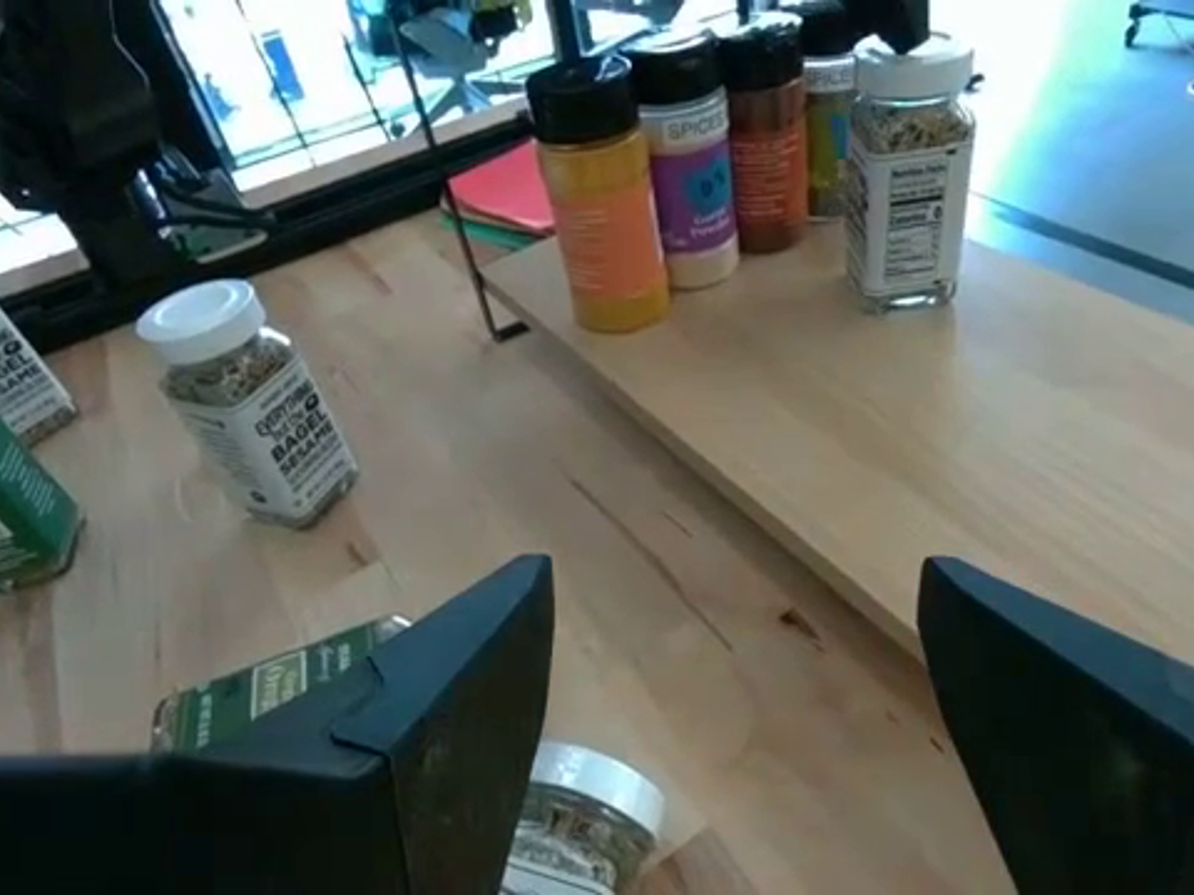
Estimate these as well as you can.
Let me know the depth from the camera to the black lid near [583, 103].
From the lens, the black lid near [583, 103] is about 311 millimetres away.

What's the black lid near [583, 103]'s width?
From the image, the width of the black lid near [583, 103] is estimated at 39 millimetres.

